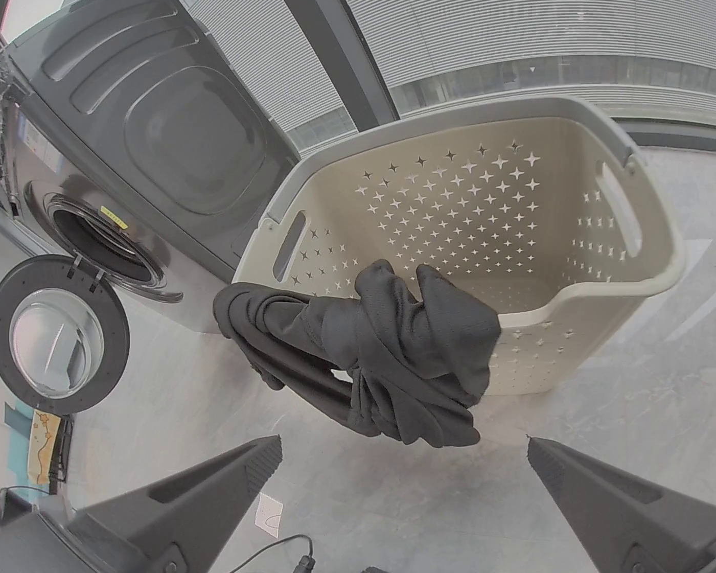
Which is closest to the camera between the beige laundry basket near (521, 192) and the dark garment near (371, 354)?
Answer: the dark garment
what depth is pixel (310, 413) at
[cm]
Answer: approx. 54.6 centimetres
Where along the depth axis is pixel (433, 218), counting from the camera, in cm?
Answer: approx. 40.5 centimetres
From the camera, how far is pixel (571, 168), in cm?
Answer: approx. 23.4 centimetres
